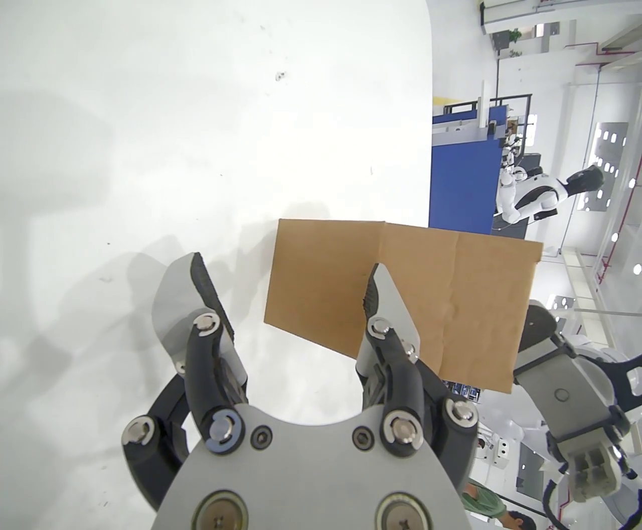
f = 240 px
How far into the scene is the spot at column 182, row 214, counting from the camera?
12 cm
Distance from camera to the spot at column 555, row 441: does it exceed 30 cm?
no
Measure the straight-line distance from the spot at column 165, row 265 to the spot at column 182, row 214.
3 cm
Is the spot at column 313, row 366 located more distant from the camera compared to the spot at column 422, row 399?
yes
